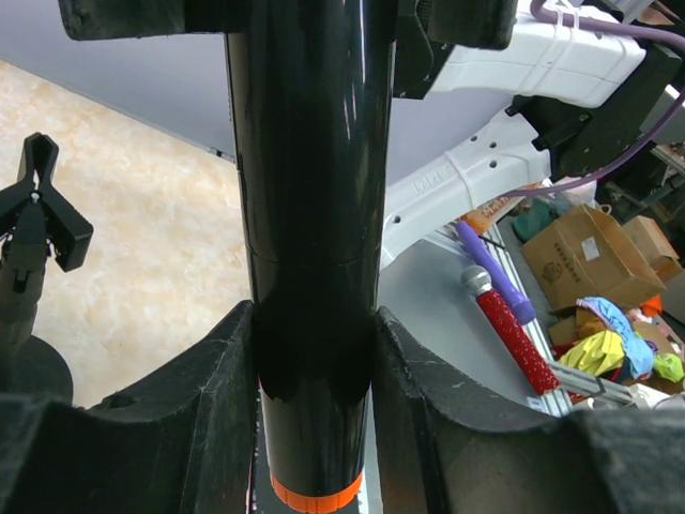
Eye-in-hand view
- estimated depth of the point at (422, 292): 0.77 m
- farther from viewpoint the point at (120, 366) vs the point at (116, 109): the point at (116, 109)
- the point at (371, 318) observed depth: 0.13 m
